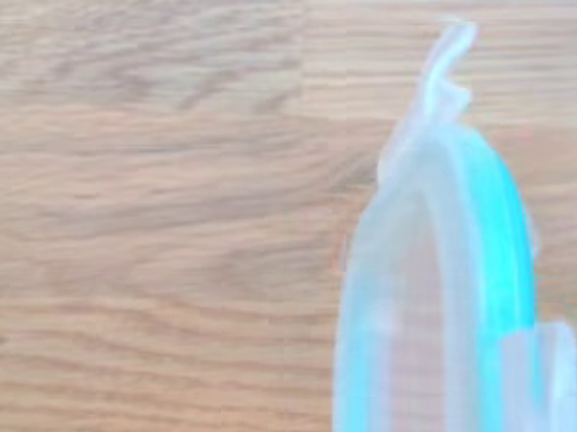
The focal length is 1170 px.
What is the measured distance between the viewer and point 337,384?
32.7 centimetres

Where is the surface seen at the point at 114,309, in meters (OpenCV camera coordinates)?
(-0.047, 0.025, 0.316)

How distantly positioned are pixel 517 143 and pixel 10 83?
0.14m

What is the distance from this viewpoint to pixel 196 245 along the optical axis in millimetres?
321

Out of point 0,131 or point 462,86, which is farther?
point 462,86

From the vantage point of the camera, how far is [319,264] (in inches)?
12.88

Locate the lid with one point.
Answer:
[435,352]

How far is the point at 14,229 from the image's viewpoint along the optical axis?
31.2cm

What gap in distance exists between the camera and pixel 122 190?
1.042ft

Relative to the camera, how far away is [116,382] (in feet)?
1.03

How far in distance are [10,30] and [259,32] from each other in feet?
0.23

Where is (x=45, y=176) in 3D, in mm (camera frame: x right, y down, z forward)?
(-65, -10, 314)

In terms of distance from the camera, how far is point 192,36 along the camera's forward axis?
0.32 metres

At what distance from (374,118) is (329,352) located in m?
0.07

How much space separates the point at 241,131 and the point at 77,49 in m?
0.05

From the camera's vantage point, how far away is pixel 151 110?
0.32 meters
